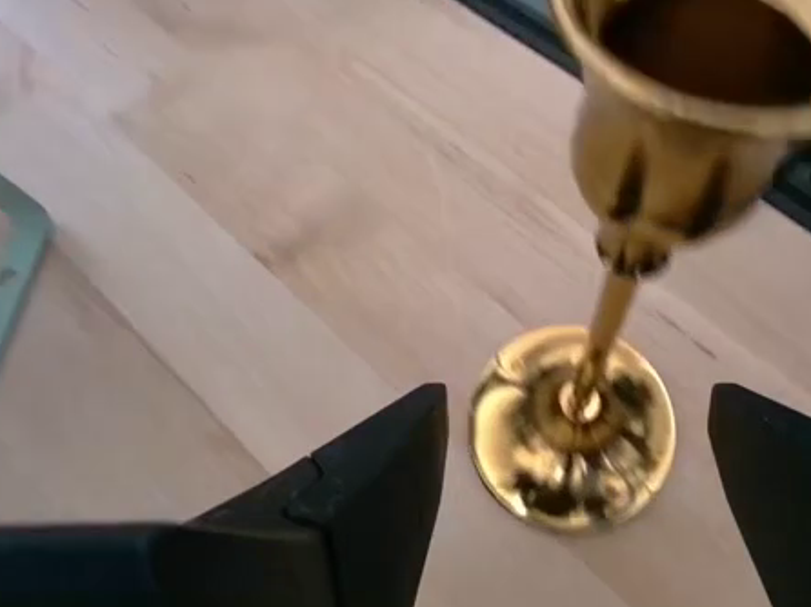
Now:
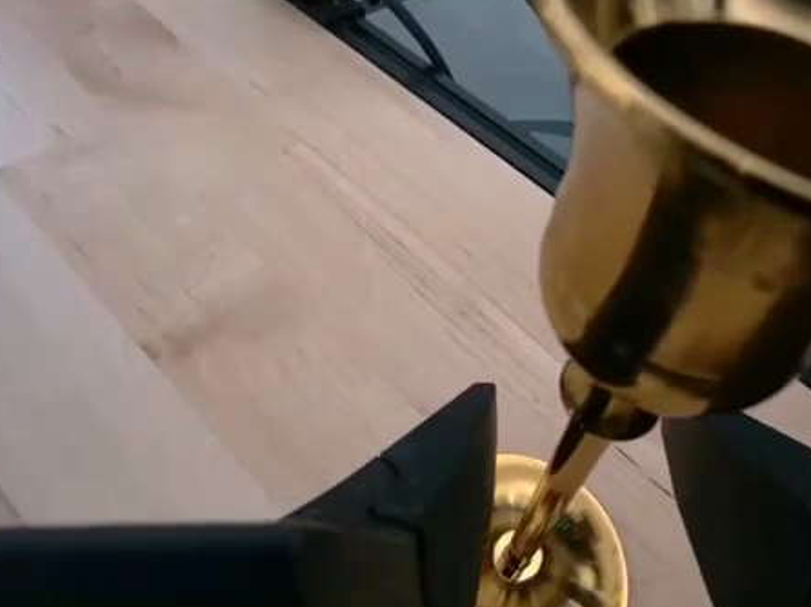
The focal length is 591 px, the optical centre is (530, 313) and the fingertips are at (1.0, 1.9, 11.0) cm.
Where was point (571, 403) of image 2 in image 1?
[606, 256]
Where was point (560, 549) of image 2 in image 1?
[618, 402]
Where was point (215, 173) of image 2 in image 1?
[290, 99]
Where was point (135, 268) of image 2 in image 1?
[239, 191]
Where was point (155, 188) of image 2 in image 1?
[241, 118]
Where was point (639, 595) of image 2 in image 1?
[683, 439]
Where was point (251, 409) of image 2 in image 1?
[353, 303]
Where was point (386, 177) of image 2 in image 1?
[440, 88]
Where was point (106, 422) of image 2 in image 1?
[241, 320]
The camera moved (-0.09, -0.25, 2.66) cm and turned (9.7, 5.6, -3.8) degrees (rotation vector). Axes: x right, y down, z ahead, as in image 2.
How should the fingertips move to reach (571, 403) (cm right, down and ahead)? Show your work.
Same point in image 1: (606, 256)
Lens distortion: small
Without the rotation = (606, 256) rotated by (-9.7, -5.6, 3.8) degrees = (548, 360)
Parallax in y = 360 − 403 = -43 px
Pixels from centre = 360 − 313 = 47 px
Depth = (focal length × move down − pixels from centre × move ahead) ÷ parallax = (591 × (-0.25) − 47 × 2.66) ÷ (-43) = (-147.75 − 125.02) ÷ (-43) = -272.77 ÷ (-43) = 6.3 cm
Right of the camera = (x − centre x) × depth ÷ focal length = (571 − 530) × 6.3 ÷ 591 = 0.4 cm
Down from the camera = (y − centre y) × depth ÷ focal length = (403 − 313) × 6.3 ÷ 591 = 1.0 cm
Offset = (right, down, depth) − fingertips = (0.4, 1.0, 6.3) − (1.0, 1.9, 11.0) = (-0.6, -0.9, -4.7) cm
Is that point where the fingertips would close? no
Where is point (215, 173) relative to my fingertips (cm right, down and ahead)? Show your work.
Same point in image 1: (290, 99)
Lens distortion: small
Without the rotation = (290, 99) rotated by (-9.7, -5.6, 3.8) degrees = (245, 183)
Parallax in x = 245 − 215 = 30 px
Pixels from centre = 245 − 530 = -285 px
Depth = (focal length × move right − pixels from centre × move ahead) ÷ parallax = (591 × (-0.09) − (-285) × 2.66) ÷ 30 = (-53.19 − (-758.1)) ÷ 30 = 704.91 ÷ 30 = 23.5 cm
Right of the camera ≈ -12.7 cm
Down from the camera ≈ -5.6 cm
Offset = (right, down, depth) − fingertips = (-12.7, -5.6, 23.5) − (1.0, 1.9, 11.0) = (-13.7, -7.5, 12.5) cm
Is that point where the fingertips would close? no
